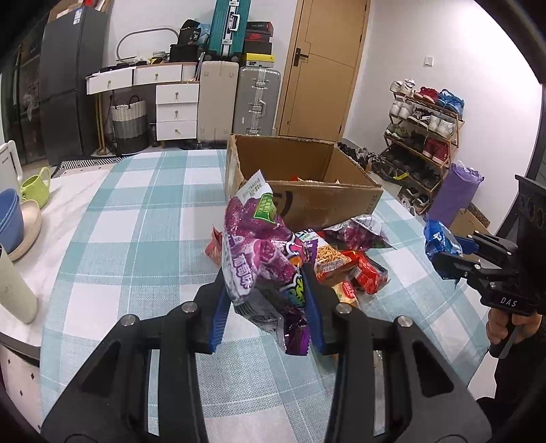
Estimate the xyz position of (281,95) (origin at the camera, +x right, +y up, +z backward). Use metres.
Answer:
(0.171, 1.722, -2.710)

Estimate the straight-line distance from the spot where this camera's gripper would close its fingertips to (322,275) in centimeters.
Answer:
15.1

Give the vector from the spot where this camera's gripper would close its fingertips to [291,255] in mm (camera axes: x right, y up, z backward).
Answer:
(12, 13, 23)

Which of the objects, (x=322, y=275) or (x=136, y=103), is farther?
(x=136, y=103)

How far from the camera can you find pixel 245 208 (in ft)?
0.381

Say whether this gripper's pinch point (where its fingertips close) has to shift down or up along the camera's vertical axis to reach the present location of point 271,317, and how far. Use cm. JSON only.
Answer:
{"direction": "down", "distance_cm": 2.6}

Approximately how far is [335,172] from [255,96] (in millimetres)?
1832

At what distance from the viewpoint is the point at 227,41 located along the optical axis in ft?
4.951

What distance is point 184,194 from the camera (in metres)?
0.450

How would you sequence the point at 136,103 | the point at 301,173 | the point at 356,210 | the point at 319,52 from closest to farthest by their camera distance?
1. the point at 356,210
2. the point at 301,173
3. the point at 136,103
4. the point at 319,52

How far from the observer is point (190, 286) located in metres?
0.273

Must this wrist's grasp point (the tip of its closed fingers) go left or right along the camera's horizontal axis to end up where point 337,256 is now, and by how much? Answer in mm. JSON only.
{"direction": "right", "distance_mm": 91}

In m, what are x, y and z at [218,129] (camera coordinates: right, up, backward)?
(-0.525, 0.871, -2.008)

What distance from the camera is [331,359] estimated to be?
0.211 m

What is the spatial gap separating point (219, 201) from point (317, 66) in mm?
3197

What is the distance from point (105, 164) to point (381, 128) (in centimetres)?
357.4

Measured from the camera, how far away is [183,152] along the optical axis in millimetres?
642

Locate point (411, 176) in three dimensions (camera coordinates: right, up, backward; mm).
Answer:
(1531, 394, -1853)

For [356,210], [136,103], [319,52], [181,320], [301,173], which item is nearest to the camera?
[181,320]

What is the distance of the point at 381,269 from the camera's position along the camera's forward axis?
25.8cm

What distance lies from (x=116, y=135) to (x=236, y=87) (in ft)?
4.535

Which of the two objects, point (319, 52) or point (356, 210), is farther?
point (319, 52)

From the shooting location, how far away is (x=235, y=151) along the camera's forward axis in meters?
0.346

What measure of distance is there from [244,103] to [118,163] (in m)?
1.694

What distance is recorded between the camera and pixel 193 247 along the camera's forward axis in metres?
0.332

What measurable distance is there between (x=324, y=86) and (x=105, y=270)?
3520 mm

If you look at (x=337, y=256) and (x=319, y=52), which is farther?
(x=319, y=52)
